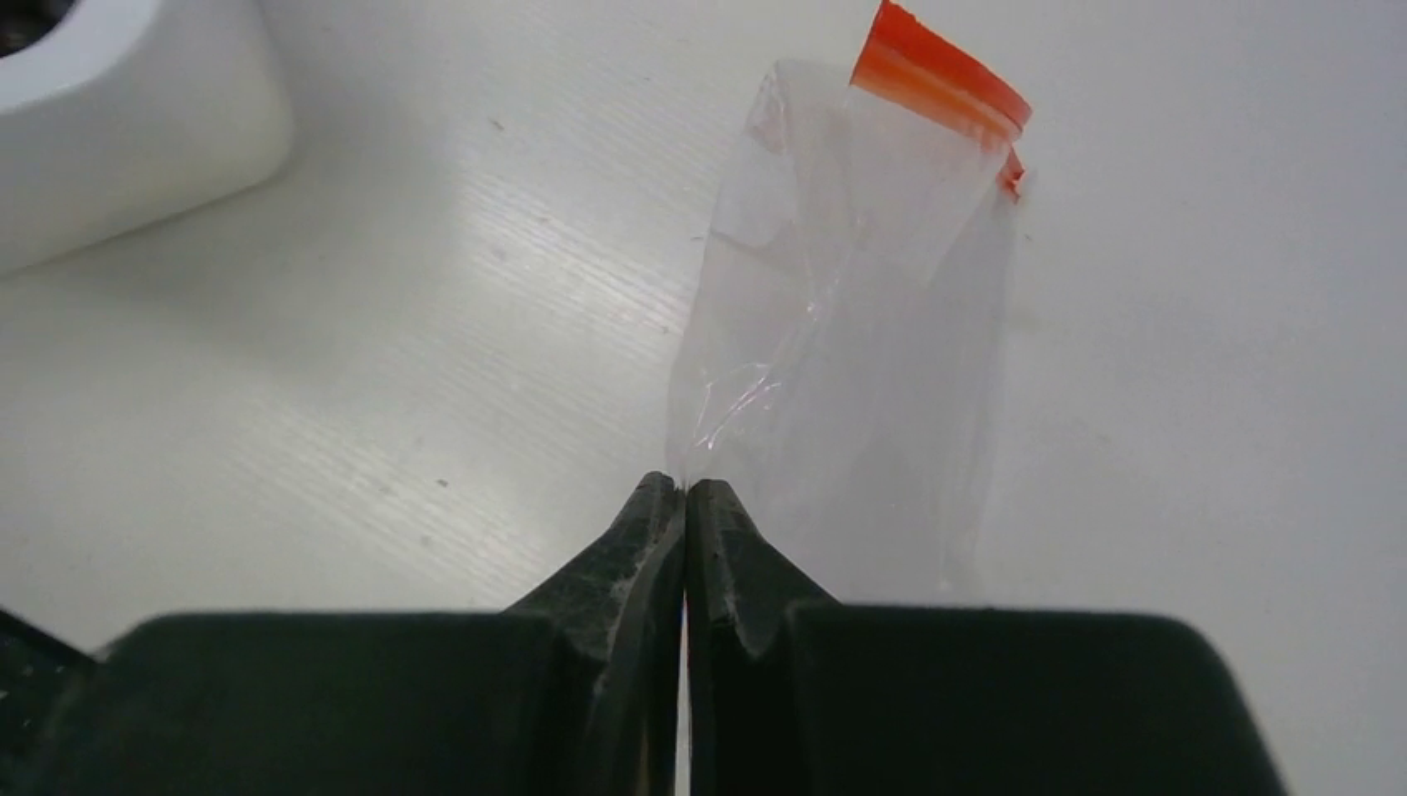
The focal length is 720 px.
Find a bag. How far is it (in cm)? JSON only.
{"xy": [837, 365], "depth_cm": 34.3}
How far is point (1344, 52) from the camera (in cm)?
36.4
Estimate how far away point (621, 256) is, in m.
0.339
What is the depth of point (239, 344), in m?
0.326
